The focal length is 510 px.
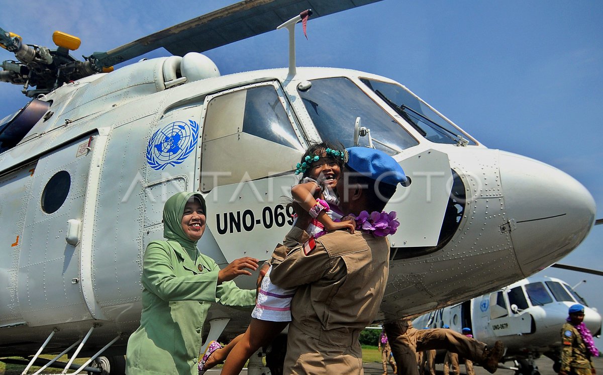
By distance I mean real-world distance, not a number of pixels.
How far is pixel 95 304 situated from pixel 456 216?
2984 mm

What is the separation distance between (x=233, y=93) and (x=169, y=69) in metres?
1.40

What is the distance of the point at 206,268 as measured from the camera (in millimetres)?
2916

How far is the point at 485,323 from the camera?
13.7m

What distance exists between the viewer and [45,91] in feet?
25.5

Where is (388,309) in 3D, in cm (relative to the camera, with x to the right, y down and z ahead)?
(66, 93, 388)

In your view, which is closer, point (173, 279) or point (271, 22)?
point (173, 279)

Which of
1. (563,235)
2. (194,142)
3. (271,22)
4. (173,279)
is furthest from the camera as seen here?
(271,22)

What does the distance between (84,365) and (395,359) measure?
2524 millimetres

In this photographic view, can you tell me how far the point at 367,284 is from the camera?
6.53 feet

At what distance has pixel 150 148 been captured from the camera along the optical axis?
4.41m

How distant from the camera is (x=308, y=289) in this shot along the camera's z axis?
2016mm

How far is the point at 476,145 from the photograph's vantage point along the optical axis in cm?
417

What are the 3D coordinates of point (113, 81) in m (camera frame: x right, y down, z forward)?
(-2.16, -1.21, 5.86)

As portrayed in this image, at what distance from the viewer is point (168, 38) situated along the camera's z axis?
6582 mm

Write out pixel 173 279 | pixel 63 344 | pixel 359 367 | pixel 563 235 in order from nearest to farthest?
pixel 359 367 → pixel 173 279 → pixel 563 235 → pixel 63 344

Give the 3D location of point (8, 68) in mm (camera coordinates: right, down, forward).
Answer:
(-4382, -1784, 7629)

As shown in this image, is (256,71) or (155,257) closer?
(155,257)

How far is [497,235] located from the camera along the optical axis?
344 centimetres

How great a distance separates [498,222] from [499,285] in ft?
1.91

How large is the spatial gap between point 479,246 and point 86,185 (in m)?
3.40

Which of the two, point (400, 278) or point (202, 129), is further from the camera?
point (202, 129)

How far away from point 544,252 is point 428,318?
15820 mm
